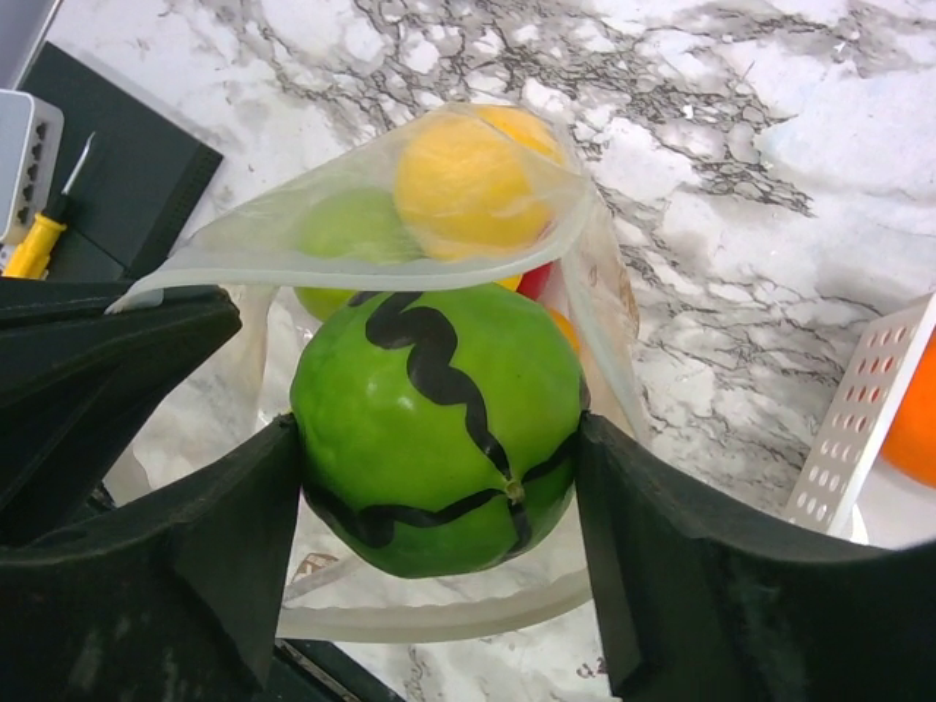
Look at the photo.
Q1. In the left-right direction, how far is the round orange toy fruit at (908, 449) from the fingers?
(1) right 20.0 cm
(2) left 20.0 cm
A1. 1

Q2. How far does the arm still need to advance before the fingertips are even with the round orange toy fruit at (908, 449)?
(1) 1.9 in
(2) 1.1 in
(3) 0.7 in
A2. 1

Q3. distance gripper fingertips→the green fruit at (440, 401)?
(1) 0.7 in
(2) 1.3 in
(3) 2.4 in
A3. 2

